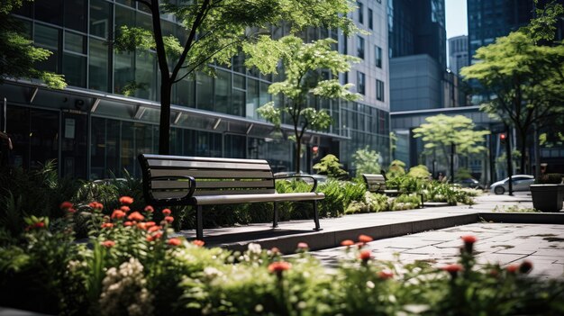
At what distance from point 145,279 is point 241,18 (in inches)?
285

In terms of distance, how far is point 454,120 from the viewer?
58.3 metres

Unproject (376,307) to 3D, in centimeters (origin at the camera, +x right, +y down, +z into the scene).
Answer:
(42, 66, 240)

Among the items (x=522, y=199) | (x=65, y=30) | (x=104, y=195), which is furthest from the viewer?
(x=522, y=199)

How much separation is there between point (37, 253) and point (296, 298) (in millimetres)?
1955

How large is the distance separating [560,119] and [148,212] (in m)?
37.9

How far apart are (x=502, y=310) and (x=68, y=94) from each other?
72.8 feet

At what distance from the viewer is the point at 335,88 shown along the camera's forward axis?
21875 millimetres

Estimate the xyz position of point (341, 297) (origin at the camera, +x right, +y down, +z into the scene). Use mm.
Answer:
(299, 708, 2754)

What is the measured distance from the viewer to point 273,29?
35.4 meters

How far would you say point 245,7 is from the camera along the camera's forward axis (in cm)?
1009

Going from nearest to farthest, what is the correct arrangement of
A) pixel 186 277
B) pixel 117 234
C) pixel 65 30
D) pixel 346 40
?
1. pixel 186 277
2. pixel 117 234
3. pixel 65 30
4. pixel 346 40

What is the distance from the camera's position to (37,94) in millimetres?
21312

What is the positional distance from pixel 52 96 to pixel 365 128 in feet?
110

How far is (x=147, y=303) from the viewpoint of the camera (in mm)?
3258

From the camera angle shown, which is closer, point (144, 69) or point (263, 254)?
point (263, 254)

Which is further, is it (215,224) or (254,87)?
(254,87)

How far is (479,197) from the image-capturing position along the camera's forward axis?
3262 centimetres

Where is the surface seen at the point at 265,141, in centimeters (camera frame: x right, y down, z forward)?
(-108, -105, 3509)

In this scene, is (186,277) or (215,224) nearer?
(186,277)

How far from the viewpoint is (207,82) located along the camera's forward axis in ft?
96.7

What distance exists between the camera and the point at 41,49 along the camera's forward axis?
13.0 m

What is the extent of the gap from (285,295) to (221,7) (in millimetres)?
8701
